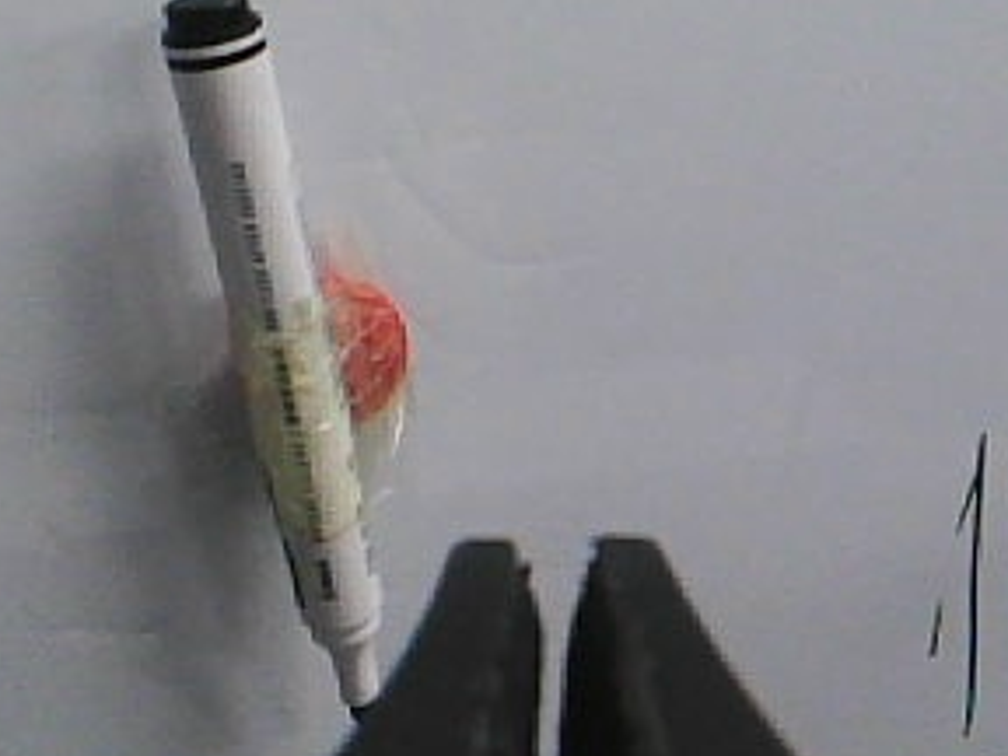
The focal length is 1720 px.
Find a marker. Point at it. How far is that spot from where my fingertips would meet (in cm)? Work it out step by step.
Where the fingertips would meet: at (556, 663), depth ≈ 11.6 cm
Marker: at (215, 33), depth ≈ 25.7 cm
Ahead = object depth - fingertip depth = 25.7 - 11.6 = 14.1 cm
Right of the fingertips ≈ -5.1 cm
Down from the fingertips ≈ -5.4 cm
Total distance = √(ahead² + right² + down²) = √(14.1² + (-5.1)² + (-5.4)²) = 15.9 cm
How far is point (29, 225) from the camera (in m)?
0.267
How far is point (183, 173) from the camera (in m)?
0.276
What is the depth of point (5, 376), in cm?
27.2
